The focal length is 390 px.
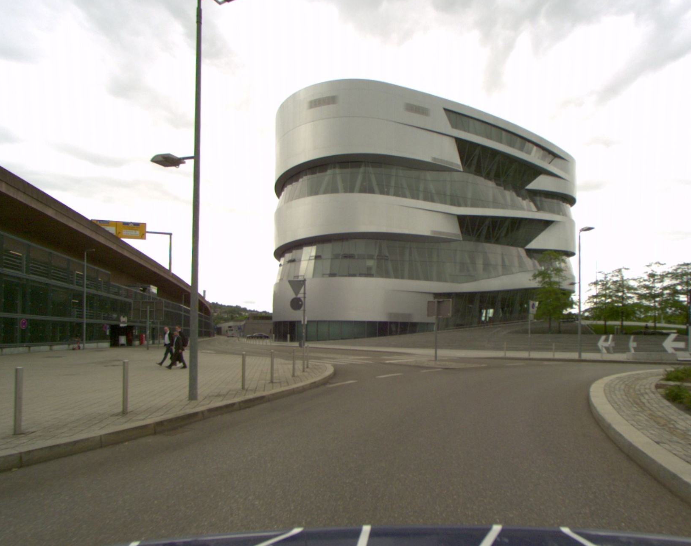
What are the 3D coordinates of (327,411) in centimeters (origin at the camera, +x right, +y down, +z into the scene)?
(-36, 293, 788)

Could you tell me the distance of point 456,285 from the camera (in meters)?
74.1

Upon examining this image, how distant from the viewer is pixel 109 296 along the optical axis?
3828 cm

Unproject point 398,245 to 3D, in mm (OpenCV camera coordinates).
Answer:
(10292, -4957, 73174)

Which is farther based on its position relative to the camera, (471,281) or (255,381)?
(471,281)

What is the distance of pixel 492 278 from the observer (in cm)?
7808

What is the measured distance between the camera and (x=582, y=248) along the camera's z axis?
24406 millimetres

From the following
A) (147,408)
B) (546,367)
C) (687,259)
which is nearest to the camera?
(147,408)

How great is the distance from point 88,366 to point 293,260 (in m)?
58.7

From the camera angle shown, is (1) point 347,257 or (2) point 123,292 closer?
(2) point 123,292

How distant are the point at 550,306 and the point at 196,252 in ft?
188

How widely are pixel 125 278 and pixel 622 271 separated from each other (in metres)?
70.6

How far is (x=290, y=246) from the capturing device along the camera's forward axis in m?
78.1

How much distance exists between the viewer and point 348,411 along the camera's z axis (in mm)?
7849

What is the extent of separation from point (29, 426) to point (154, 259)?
5493 cm

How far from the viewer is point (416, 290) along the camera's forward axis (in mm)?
71434

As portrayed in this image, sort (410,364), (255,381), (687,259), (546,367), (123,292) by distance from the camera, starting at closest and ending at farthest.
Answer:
(255,381) → (546,367) → (410,364) → (123,292) → (687,259)

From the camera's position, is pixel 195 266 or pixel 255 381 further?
pixel 255 381

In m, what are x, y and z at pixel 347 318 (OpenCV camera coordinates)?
(0.64, 8.24, 68.20)

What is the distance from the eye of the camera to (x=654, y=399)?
7302 millimetres

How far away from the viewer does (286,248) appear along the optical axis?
79800mm

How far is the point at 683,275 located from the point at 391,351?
51.7 metres

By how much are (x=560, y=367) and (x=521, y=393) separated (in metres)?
9.48
